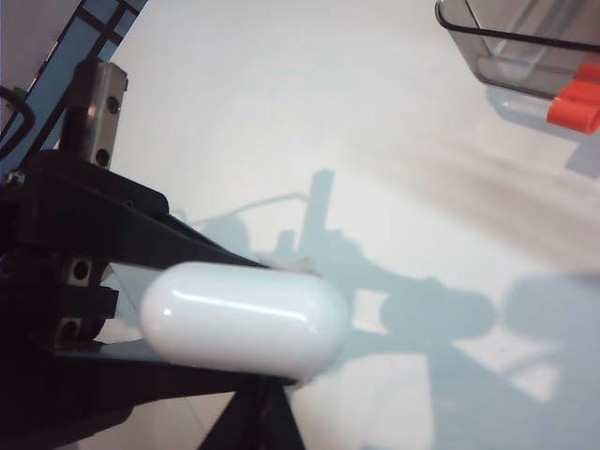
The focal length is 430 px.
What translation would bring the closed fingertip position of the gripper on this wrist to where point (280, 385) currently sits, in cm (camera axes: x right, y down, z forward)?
(0.4, -0.3, -0.5)

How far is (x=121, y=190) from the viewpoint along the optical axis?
0.504 feet

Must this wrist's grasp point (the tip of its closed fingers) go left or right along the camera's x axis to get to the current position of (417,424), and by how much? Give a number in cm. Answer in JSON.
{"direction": "right", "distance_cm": 6.4}

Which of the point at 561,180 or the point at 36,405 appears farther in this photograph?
the point at 561,180

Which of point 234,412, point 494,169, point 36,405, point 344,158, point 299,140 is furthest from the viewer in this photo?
point 299,140

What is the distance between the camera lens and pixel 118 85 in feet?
0.52

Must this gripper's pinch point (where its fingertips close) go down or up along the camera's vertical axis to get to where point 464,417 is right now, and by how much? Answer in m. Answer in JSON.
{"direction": "down", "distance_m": 0.053}

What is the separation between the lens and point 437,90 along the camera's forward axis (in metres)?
0.28

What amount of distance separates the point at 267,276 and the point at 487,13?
0.16 metres

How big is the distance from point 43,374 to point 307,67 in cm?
31.3

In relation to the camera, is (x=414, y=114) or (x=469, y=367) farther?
(x=414, y=114)

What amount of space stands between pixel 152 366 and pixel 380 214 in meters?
0.18

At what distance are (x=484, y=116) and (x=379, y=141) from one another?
0.07 meters

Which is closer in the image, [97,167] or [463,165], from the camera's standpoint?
[97,167]

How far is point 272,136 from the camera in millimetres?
360

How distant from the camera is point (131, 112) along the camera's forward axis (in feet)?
1.81

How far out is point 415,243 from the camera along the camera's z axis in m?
0.24

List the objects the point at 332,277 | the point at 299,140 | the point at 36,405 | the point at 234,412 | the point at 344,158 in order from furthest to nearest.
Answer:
1. the point at 299,140
2. the point at 344,158
3. the point at 332,277
4. the point at 36,405
5. the point at 234,412

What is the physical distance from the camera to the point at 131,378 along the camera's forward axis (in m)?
0.12

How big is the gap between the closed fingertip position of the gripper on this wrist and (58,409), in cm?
6.3

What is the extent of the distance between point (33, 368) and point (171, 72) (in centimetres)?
47.3

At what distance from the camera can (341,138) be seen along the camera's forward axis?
311 mm

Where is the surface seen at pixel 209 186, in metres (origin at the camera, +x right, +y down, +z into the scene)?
(-0.087, -0.034, 0.388)

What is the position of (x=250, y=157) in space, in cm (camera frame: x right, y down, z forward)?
(-4.7, -5.7, 36.7)

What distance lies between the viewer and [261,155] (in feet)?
1.18

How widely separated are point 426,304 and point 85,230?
0.17 m

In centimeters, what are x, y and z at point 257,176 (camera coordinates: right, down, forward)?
(-4.0, -3.9, 35.2)
